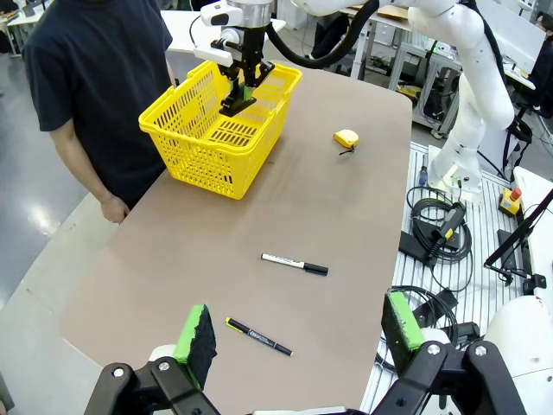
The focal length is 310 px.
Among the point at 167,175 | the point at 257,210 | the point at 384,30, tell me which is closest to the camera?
the point at 257,210

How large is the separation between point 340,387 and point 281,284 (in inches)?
8.94

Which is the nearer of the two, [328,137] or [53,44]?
[53,44]

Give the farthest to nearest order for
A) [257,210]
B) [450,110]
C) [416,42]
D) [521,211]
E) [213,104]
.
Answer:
[450,110] → [416,42] → [521,211] → [213,104] → [257,210]

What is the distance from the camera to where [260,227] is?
671mm

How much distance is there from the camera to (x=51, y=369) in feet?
3.709

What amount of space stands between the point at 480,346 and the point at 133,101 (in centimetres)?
83.9

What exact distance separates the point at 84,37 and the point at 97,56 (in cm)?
6.0

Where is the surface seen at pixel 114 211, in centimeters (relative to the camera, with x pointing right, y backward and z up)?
(-48.2, -85.5, -0.3)

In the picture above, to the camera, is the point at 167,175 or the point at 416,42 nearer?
the point at 167,175

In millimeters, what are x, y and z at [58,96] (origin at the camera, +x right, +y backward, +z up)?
(-508, -574, 267)

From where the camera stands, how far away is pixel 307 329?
542 millimetres

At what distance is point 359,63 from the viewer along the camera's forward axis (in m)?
2.279

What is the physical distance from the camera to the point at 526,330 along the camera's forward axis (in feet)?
1.035

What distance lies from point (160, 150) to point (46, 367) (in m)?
1.393

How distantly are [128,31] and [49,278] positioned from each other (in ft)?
4.934

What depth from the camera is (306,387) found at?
0.476 m

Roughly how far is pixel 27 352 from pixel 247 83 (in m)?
1.709

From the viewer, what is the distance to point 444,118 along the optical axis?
2.278 m

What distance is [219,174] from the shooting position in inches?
25.02

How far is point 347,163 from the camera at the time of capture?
31.98 inches

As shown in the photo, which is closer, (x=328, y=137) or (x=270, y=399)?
(x=270, y=399)

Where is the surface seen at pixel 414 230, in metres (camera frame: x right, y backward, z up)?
(0.409, -0.859, -0.059)
